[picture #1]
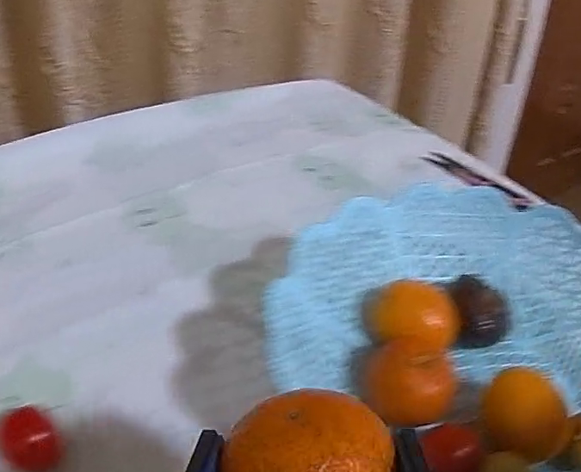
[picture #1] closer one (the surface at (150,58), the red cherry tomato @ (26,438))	red cherry tomato @ (26,438)
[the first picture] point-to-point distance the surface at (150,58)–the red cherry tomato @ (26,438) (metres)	0.560
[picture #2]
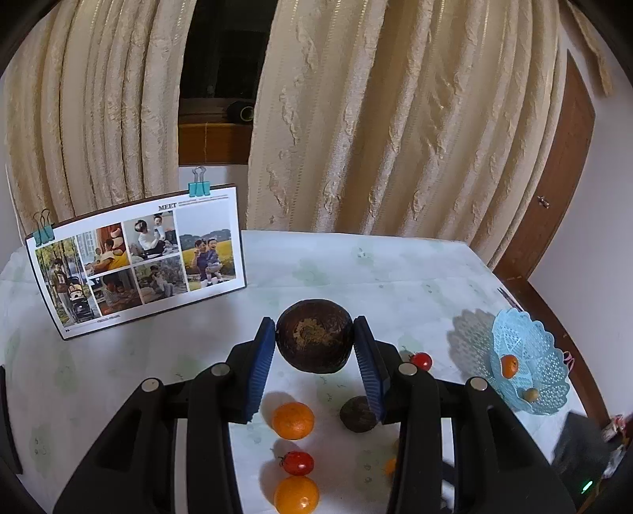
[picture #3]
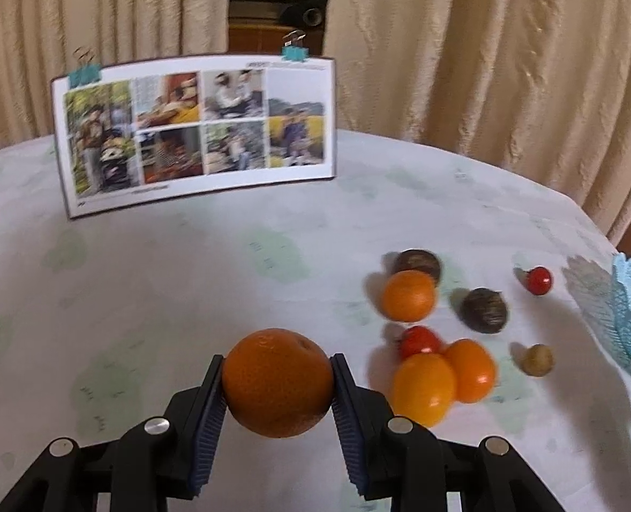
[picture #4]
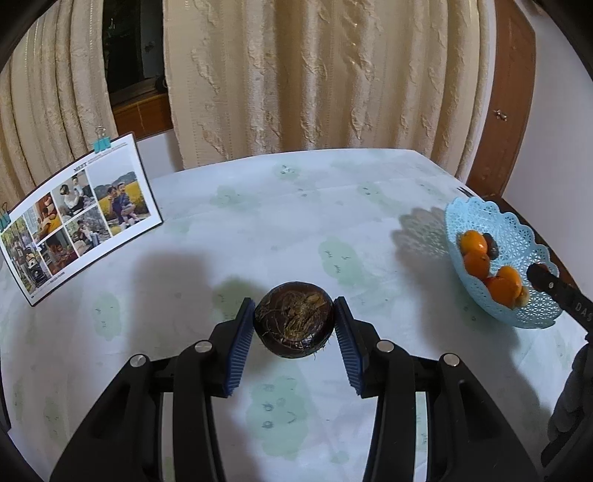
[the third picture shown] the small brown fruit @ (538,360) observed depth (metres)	0.199
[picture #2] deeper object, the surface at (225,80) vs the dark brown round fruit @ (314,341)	surface at (225,80)
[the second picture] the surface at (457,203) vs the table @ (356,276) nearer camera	table @ (356,276)
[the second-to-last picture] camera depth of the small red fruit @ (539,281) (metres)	0.277
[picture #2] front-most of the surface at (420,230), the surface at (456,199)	surface at (456,199)
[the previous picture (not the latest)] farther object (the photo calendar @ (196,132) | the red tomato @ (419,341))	photo calendar
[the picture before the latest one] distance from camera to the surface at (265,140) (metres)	0.325
